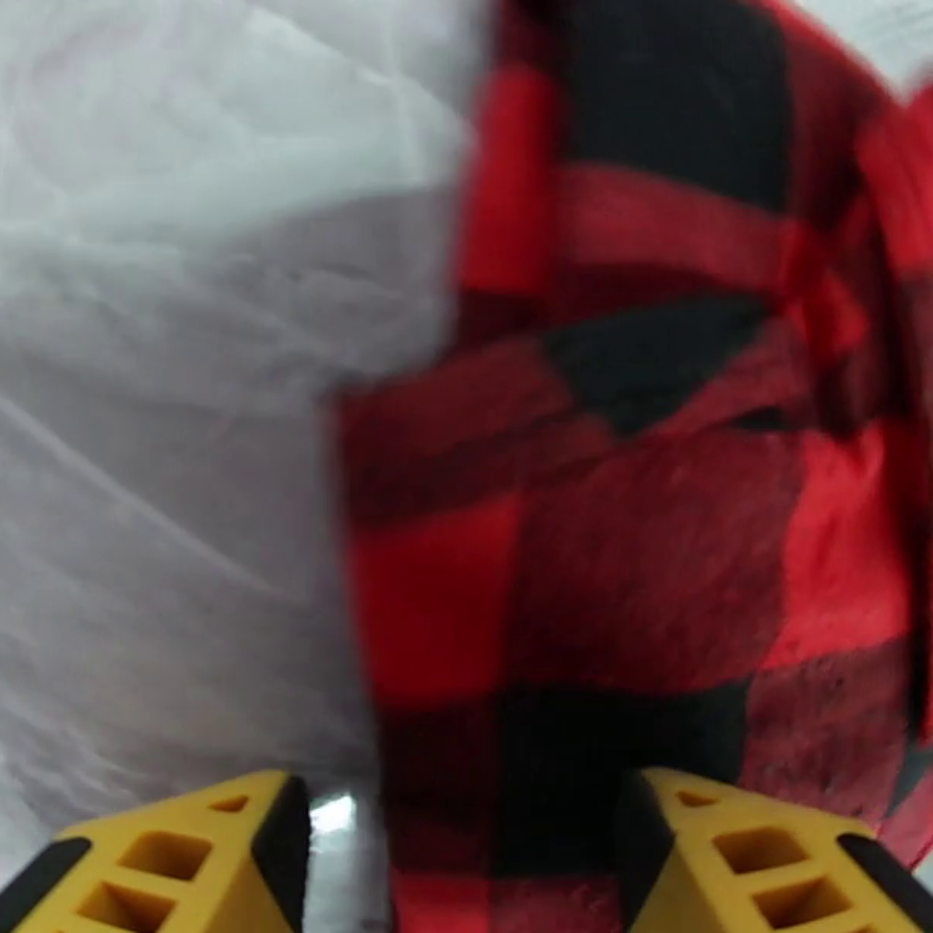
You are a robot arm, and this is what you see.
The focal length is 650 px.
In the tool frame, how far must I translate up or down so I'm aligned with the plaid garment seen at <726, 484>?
up by 4.3 cm
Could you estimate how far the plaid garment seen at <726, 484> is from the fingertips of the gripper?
6.0 cm
